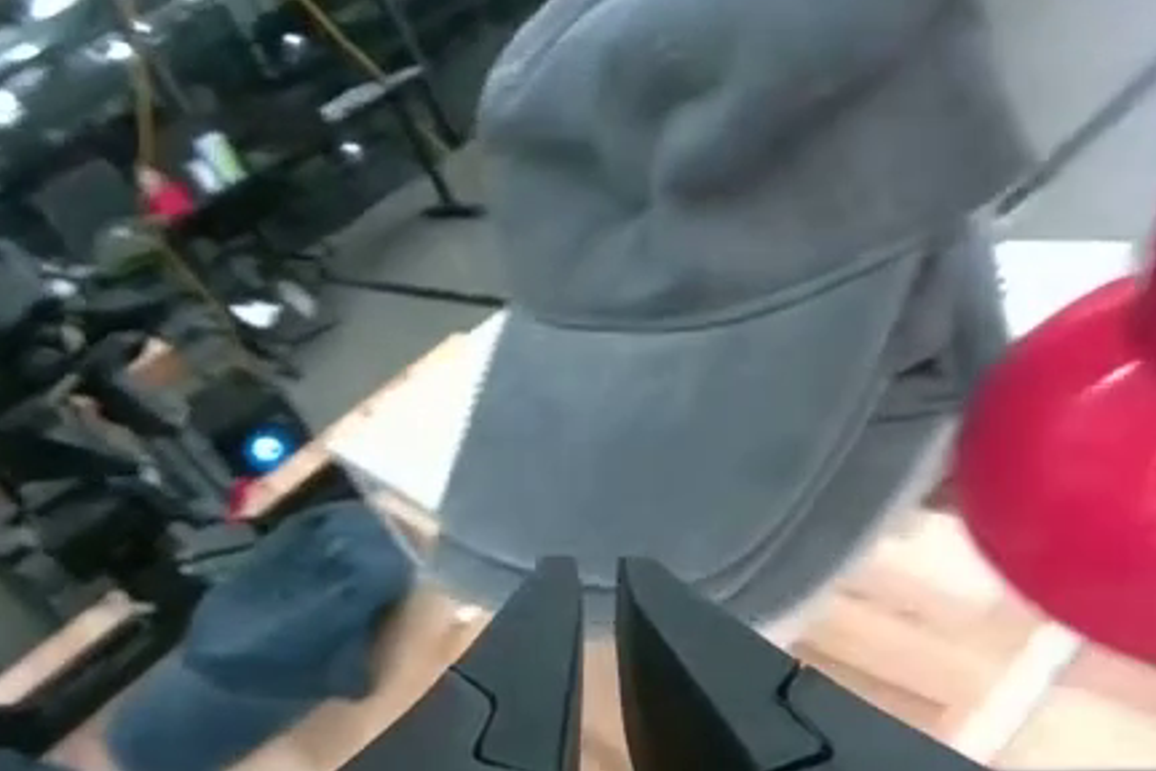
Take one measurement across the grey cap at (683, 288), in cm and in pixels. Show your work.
Physical size ≈ 16.7 cm
Edge pixels: (506, 269), (1001, 322)
Size in the image = sqrt((1001 - 506)^2 + (322 - 269)^2) = 498 px
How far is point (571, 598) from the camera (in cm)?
9.2
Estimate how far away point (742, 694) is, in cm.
7.0
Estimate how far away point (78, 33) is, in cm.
449.0
